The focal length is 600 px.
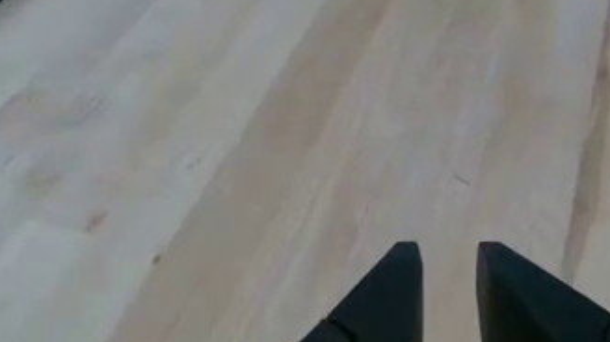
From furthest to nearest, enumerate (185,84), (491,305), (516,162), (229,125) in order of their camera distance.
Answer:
(185,84)
(229,125)
(516,162)
(491,305)

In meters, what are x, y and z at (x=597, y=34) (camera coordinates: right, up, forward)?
(0.171, 0.080, 0.330)

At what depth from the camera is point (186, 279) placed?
299 mm

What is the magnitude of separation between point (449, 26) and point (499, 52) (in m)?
0.042

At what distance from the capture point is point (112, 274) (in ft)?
1.029

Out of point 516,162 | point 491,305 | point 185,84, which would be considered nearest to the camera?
point 491,305

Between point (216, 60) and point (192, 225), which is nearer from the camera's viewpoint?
point (192, 225)

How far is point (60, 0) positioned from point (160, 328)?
34.3cm

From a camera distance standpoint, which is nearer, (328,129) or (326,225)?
(326,225)

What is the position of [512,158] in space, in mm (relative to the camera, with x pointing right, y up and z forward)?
(104, 6, 290)

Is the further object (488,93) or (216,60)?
(216,60)

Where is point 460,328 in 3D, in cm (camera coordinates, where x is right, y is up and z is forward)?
(6.4, -6.5, 24.2)

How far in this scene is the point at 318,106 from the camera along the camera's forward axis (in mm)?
353

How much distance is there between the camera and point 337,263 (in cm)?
28.0

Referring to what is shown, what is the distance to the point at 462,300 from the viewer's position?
0.820 ft

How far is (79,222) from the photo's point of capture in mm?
344

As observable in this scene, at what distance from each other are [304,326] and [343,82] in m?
0.156

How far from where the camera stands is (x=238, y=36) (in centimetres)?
42.1

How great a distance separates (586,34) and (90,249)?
0.982 feet

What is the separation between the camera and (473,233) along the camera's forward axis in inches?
10.59

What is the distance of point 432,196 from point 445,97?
0.070 meters

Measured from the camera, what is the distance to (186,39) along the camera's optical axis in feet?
1.428

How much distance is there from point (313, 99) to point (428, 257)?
13.2 centimetres
